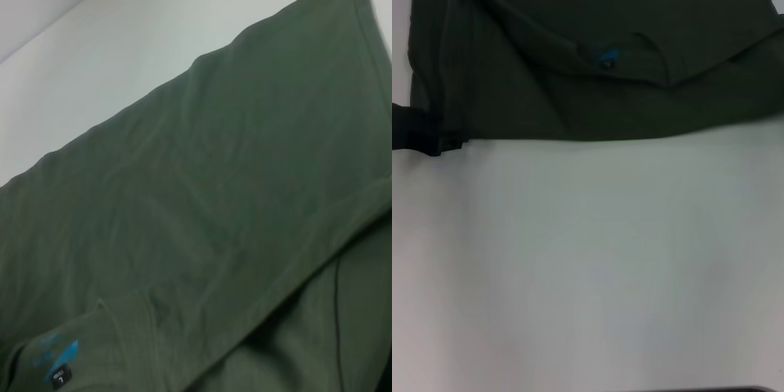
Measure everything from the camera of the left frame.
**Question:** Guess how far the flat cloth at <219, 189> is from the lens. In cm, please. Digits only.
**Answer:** 39.3

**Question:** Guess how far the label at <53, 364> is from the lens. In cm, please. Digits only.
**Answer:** 39.0

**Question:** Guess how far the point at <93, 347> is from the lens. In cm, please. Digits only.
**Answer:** 37.4

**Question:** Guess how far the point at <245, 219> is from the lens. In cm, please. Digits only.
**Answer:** 35.2

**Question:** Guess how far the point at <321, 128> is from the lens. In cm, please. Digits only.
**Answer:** 36.2

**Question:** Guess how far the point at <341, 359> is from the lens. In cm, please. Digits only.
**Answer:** 24.7

